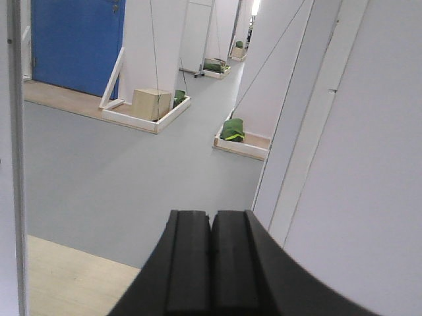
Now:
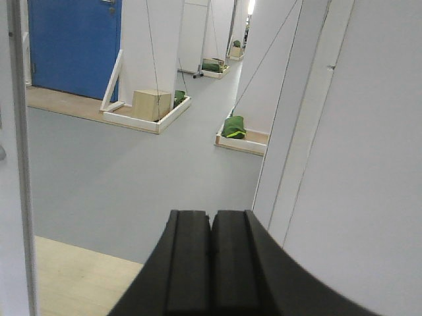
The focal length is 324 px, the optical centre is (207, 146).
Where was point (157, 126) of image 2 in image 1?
[156, 126]
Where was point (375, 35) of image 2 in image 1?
[380, 60]
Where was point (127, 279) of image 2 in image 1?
[120, 282]
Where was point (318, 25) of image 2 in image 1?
[321, 47]
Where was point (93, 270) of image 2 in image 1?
[85, 272]
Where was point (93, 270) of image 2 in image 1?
[86, 272]
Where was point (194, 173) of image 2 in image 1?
[191, 175]
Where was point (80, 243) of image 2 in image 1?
[73, 244]
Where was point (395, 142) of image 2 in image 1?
[396, 168]
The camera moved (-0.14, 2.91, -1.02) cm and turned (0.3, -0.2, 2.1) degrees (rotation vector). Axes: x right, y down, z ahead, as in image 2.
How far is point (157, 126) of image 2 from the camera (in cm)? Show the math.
Same point in image 1: (156, 126)
Lens distortion: small
Without the rotation = (156, 126) rotated by (-0.3, 0.2, -2.1) degrees = (157, 130)
Disparity in y = 130 - 126 = 4 px, too small to triangulate
Depth ≈ 289.2 cm
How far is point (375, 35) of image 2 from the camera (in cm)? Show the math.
Same point in image 1: (380, 60)
Lens distortion: small
Without the rotation = (380, 60) rotated by (-0.3, 0.2, -2.1) degrees = (378, 55)
Disparity in y = 55 - 35 = 20 px
Pixels from centre = 55 - 146 = -91 px
Depth = (focal length * move down - pixels from centre * move ahead) / disparity = (324 * 2.91 - (-91) * (-1.02)) / 20 = (942.84 - 92.82) / 20 = 850.02 / 20 = 42.5 cm
